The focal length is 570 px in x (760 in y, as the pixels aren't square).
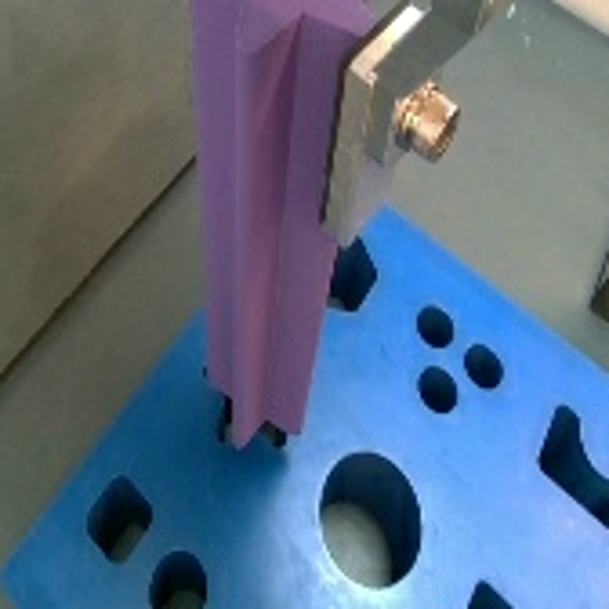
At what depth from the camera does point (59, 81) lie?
1.005 ft

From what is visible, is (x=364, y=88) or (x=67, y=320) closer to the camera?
(x=364, y=88)

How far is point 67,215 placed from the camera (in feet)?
1.029

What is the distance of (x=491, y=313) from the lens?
29.7 cm

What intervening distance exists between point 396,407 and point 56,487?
0.565 feet

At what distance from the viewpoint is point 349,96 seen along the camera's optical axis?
112 millimetres

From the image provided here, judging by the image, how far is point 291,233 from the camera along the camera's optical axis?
0.508ft

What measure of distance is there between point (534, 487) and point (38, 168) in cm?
27.6

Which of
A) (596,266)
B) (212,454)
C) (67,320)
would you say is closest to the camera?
(212,454)

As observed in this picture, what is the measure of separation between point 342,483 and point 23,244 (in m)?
0.193

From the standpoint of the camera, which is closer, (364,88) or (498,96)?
(364,88)

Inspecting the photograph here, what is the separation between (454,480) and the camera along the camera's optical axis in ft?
0.848

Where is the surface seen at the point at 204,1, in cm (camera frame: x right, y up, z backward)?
(-2.2, 5.0, -12.0)

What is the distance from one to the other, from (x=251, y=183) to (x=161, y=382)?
0.147 m

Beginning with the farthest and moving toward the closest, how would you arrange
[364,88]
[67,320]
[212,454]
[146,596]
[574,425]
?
[67,320] > [574,425] > [212,454] > [146,596] > [364,88]

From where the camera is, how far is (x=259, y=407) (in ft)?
0.699

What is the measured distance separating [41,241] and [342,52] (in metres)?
0.243

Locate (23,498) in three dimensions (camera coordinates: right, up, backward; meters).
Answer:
(-0.141, -0.074, -0.278)

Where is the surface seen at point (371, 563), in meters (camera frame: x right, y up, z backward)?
(0.031, -0.092, -0.281)

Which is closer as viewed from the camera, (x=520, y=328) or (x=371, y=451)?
(x=371, y=451)

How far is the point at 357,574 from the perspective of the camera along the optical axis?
27.8 centimetres

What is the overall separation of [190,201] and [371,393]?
0.547ft

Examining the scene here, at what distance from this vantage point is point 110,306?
1.081 feet
